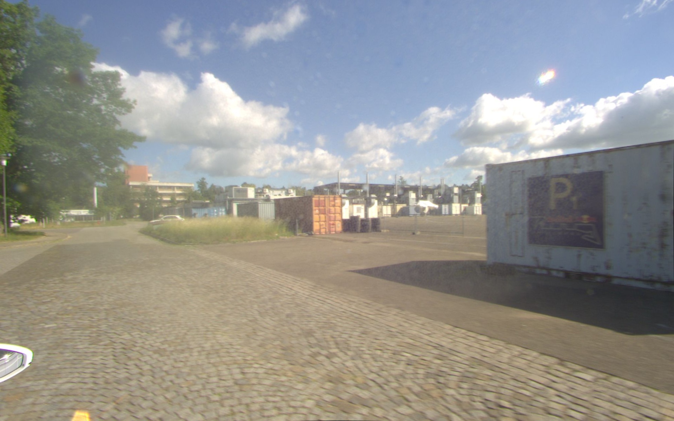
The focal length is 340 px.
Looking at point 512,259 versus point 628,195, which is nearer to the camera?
point 628,195

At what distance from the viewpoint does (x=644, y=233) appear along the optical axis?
6281mm

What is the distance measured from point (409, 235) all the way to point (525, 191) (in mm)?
11658

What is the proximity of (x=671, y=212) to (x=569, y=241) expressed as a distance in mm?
1705

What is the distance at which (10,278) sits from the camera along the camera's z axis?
8.25 meters

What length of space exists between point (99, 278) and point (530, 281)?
978 cm

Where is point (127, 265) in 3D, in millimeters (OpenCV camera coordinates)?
(-6356, 1406, 10461)

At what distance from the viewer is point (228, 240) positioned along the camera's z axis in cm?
1906

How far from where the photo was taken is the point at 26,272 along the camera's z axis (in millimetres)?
9172

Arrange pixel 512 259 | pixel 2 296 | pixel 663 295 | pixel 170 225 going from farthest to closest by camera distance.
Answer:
pixel 170 225 > pixel 512 259 > pixel 2 296 > pixel 663 295

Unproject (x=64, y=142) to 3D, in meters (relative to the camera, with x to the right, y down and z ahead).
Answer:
(-21.13, -5.57, 26.69)

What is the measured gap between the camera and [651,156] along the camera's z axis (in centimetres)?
619

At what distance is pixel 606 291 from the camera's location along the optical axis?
242 inches

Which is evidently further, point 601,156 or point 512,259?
point 512,259

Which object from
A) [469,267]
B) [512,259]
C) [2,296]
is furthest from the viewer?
[469,267]

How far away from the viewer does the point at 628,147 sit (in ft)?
21.1

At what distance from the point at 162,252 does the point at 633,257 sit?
14783 mm

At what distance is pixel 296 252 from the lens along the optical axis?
12.9 m

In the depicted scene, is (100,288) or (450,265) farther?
(450,265)

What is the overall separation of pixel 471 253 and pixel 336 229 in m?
12.9

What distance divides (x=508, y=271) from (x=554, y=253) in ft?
3.29

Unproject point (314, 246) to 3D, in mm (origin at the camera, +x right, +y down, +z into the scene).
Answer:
(-1009, 1235, 14884)

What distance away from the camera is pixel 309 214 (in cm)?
2337
